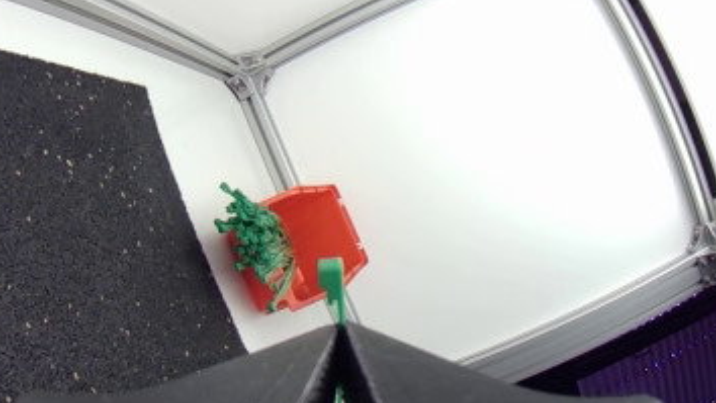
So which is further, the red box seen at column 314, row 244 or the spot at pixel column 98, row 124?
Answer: The red box seen at column 314, row 244
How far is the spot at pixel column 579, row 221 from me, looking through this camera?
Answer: 80.3 centimeters
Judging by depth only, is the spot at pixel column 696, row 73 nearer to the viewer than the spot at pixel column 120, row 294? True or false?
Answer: False
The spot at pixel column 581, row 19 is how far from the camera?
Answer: 77.8 centimeters
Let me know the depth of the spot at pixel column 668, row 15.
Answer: 62.6 centimeters
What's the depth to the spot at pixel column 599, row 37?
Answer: 77.3 centimeters
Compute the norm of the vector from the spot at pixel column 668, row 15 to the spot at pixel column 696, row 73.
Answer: 11.4 centimeters
